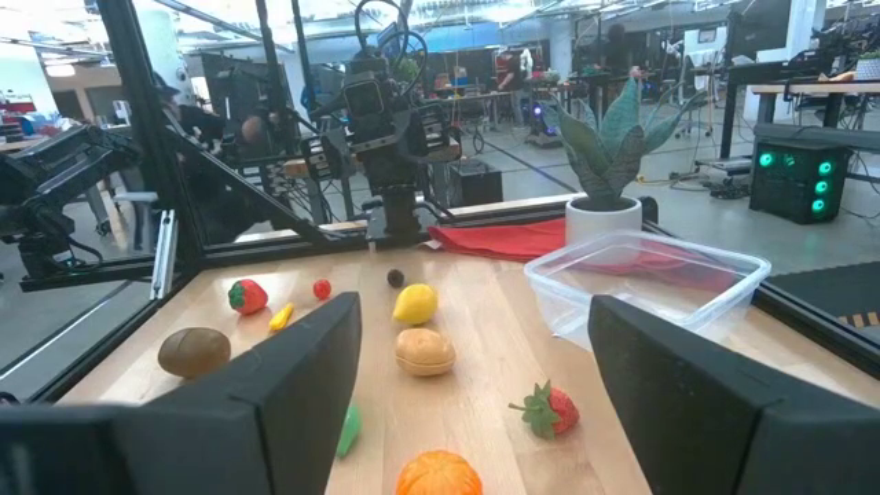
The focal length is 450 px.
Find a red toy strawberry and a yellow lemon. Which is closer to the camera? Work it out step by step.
Red toy strawberry: pixel (552, 414), depth: about 31.7 cm
Yellow lemon: pixel (417, 300), depth: about 48.8 cm
Depths: 31.7 < 48.8
Closer to the camera: red toy strawberry
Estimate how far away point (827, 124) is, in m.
3.119
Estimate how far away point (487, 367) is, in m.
0.413
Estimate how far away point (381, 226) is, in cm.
79.5
